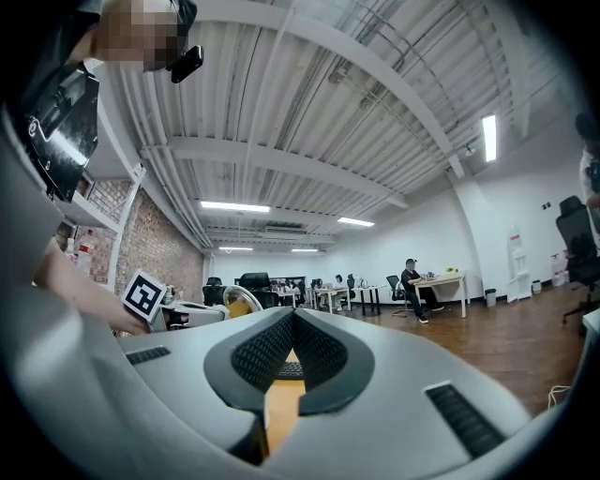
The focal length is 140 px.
Q1. What's the distance from my viewpoint to the point at (277, 132)? Round it.
A1. 1.6 metres.

Q2. How far does the point at (311, 257) lie from the point of view of this shot? Round it.
A2. 5.9 metres.

Q3. Checking: how far is the point at (323, 164) from my camera right now? Round it.
A3. 2.2 metres.

Q4. Measure the point at (344, 208) to the point at (311, 257), straight line. Round it.
A4. 2.8 metres.

Q5. The point at (232, 113) or the point at (359, 136), farther from camera?
A5. The point at (359, 136).

Q6. What distance separates the point at (319, 251) from the camera? Round it.
A6. 5.3 metres.

